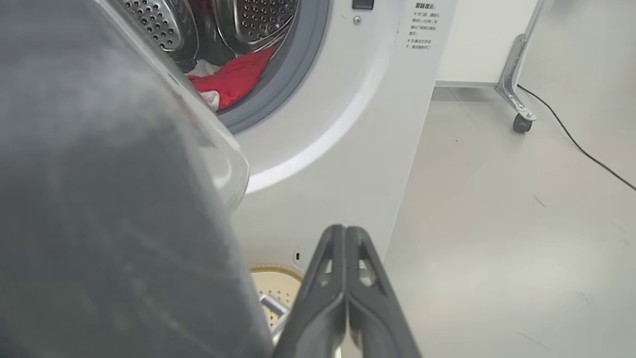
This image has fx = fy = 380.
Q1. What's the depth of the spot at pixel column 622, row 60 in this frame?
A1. About 147 cm

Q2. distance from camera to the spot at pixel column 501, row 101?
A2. About 111 cm

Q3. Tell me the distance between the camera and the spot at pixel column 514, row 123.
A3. About 100 cm

